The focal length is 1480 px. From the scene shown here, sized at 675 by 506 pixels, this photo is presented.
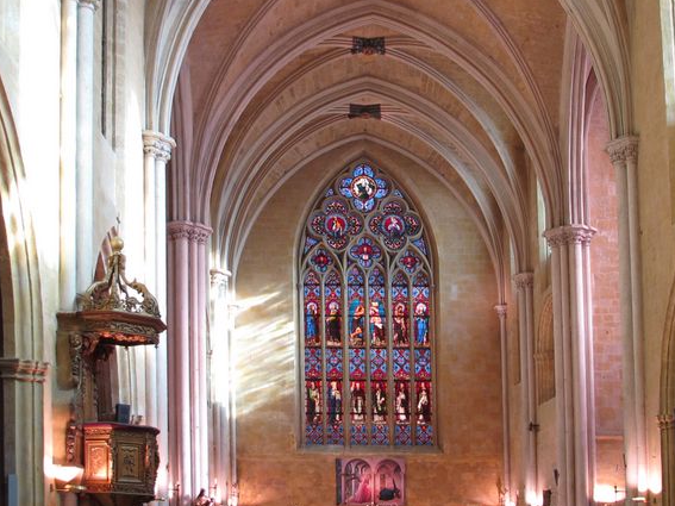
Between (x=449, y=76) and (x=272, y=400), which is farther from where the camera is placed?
(x=272, y=400)

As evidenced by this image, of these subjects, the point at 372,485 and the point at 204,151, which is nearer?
the point at 204,151

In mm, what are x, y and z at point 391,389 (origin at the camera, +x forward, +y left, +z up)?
(40447, -1466, -3746)

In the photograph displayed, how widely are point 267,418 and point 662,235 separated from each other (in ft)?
65.1

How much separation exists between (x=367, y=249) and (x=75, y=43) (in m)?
24.7

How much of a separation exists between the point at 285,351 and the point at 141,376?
63.7 ft

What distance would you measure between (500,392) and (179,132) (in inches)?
539

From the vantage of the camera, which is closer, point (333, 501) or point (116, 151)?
point (116, 151)

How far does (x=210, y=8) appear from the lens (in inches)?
1139

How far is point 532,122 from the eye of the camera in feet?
98.9

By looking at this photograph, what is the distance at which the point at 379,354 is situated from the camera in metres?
40.8

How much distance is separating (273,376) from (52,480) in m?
24.9

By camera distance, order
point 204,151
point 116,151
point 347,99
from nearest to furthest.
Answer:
point 116,151, point 204,151, point 347,99

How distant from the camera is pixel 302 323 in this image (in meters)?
40.8

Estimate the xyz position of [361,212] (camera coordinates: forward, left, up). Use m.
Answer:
(41.49, -0.67, 1.13)

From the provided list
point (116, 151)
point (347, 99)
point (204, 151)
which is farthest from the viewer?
point (347, 99)

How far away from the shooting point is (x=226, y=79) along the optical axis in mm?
30623

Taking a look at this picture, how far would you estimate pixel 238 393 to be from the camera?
39868 millimetres

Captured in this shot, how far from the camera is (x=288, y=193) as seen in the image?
41219 mm

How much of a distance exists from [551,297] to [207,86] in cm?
864

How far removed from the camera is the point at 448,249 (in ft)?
134

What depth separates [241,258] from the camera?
4086 cm

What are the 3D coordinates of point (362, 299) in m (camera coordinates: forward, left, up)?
(41.23, -0.70, -1.29)
